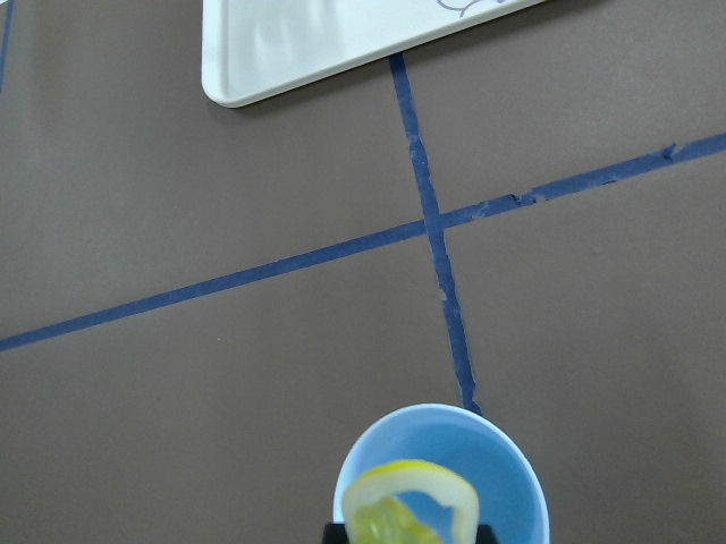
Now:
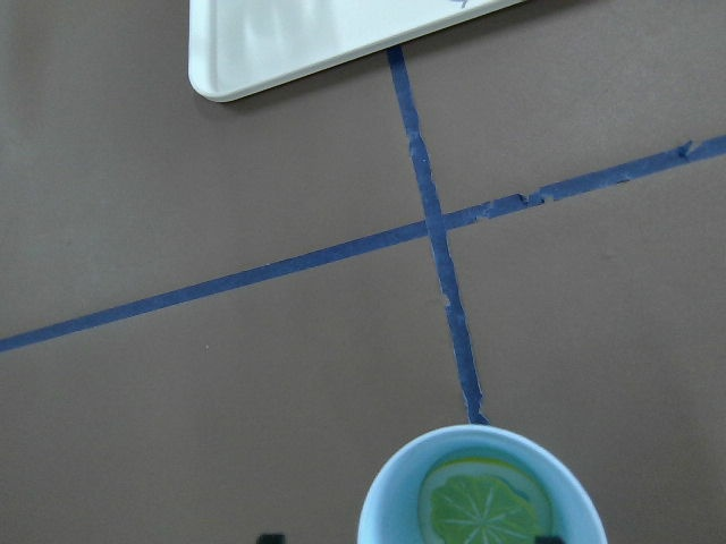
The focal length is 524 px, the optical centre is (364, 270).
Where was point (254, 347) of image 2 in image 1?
[263, 339]
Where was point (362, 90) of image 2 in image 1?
[365, 95]
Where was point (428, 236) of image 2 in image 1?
[426, 234]
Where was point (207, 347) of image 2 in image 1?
[218, 339]
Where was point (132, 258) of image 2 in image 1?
[148, 256]
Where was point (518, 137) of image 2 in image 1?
[512, 140]
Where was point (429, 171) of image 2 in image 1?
[428, 173]
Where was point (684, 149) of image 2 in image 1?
[668, 151]
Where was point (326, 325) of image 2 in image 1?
[330, 319]
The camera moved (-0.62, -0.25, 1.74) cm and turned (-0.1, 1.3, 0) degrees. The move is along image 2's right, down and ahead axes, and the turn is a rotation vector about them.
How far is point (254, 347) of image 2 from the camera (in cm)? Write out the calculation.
Same point in image 1: (263, 339)
Lens distortion: small
Corrected for the turn = (263, 339) rotated by (0.1, -1.3, 0) degrees = (251, 338)
Disparity in y = 338 − 347 = -9 px, too small to triangulate
Depth by eye ≈ 30.9 cm
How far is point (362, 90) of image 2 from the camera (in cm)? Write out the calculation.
Same point in image 1: (365, 95)
Lens distortion: small
Corrected for the turn = (365, 95) rotated by (0.1, -1.3, 0) degrees = (353, 94)
Disparity in x = 353 − 362 = -9 px, too small to triangulate
Depth by eye ≈ 34.0 cm
